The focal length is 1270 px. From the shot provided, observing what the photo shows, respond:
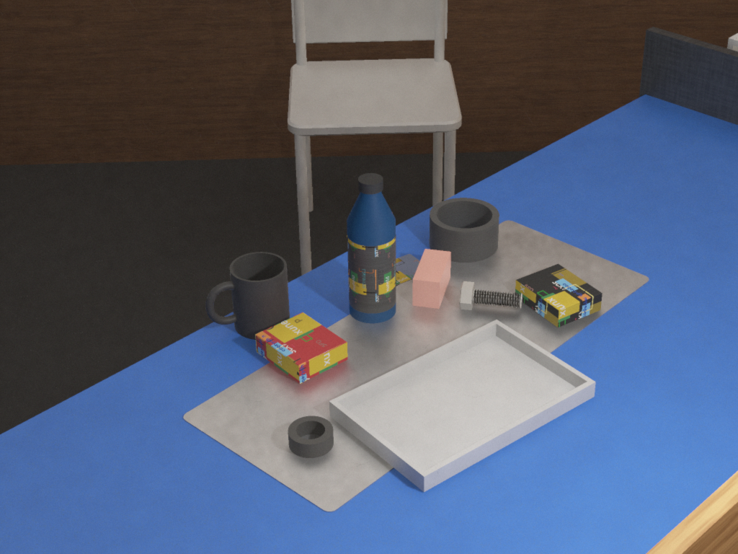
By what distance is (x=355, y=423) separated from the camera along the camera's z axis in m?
1.398

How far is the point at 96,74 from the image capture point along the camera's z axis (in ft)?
12.707

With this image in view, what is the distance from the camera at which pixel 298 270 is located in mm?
3466

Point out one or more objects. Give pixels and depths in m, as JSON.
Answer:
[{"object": "bottle", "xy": [371, 254], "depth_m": 1.543}, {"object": "box", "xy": [301, 347], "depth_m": 1.509}]

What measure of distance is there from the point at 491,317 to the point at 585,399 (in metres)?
0.198

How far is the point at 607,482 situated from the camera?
1342mm

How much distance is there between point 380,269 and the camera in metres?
1.557

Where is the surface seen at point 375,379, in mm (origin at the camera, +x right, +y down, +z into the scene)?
(8, 118, 1463)

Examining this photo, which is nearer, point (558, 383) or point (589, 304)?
point (558, 383)

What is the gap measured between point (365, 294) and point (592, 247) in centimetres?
36.2

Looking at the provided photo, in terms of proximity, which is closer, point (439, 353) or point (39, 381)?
point (439, 353)

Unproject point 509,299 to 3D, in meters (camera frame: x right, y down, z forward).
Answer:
(0.178, 0.029, 1.603)

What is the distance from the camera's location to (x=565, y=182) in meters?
1.909

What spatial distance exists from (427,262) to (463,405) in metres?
0.257

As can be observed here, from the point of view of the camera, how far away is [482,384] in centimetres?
148.1

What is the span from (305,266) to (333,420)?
1972 mm

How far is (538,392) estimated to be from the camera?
4.816 ft

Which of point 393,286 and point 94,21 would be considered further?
point 94,21
